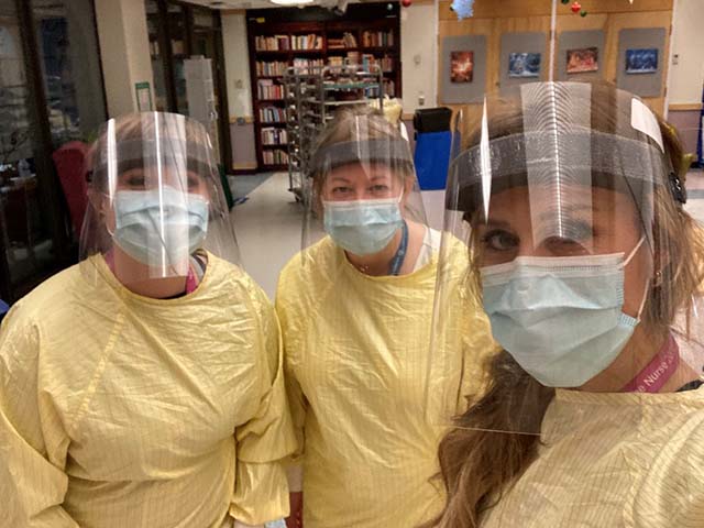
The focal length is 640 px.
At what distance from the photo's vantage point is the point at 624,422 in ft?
2.62

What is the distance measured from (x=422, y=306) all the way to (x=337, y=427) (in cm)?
35

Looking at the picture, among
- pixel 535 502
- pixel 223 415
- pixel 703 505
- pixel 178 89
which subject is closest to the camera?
pixel 703 505

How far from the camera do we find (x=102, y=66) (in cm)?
626

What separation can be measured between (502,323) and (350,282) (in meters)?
0.71

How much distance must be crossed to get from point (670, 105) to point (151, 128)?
10838mm

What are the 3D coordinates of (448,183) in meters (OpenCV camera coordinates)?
(0.16, -0.14, 1.08)

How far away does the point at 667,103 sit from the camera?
10.2m

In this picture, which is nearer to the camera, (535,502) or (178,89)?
(535,502)

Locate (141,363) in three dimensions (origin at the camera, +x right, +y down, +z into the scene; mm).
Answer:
(-434, 205, 1312)

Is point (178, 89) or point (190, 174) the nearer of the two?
point (190, 174)

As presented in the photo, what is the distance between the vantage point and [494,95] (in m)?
0.95

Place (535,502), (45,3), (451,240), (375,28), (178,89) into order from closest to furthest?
1. (535,502)
2. (451,240)
3. (45,3)
4. (178,89)
5. (375,28)

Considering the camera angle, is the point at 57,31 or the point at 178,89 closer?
the point at 57,31

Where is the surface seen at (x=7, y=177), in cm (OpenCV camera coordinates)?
(-265, -66, 490)

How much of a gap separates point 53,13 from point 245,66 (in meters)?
5.71

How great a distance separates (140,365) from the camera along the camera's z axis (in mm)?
1312

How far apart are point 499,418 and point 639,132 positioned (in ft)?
1.58

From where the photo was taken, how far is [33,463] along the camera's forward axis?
121cm

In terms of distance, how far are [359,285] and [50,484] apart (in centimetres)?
78

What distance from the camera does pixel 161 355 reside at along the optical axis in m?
1.33

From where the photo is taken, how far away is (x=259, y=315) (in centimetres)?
148

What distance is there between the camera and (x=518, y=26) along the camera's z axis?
33.1 ft
